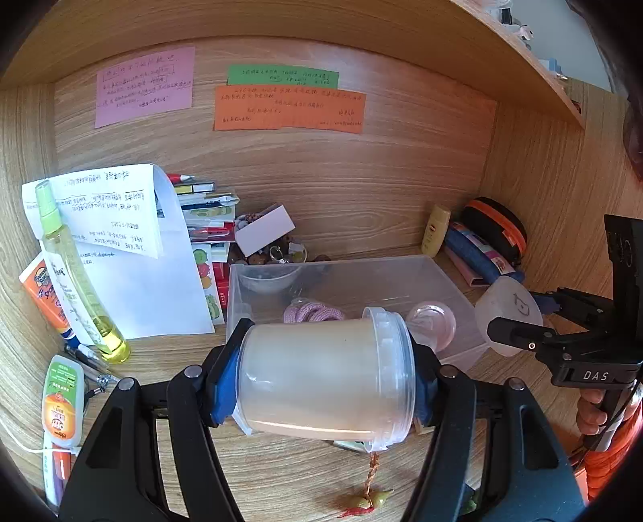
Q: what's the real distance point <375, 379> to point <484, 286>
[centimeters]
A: ~42.4 centimeters
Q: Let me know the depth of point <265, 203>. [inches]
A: ~13.6 inches
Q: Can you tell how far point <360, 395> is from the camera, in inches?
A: ~2.9 inches
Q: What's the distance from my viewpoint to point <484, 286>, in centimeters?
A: ~39.0 centimeters
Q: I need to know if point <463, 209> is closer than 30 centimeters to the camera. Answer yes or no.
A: no
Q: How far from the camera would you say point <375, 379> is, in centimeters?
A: ~7.6 centimeters
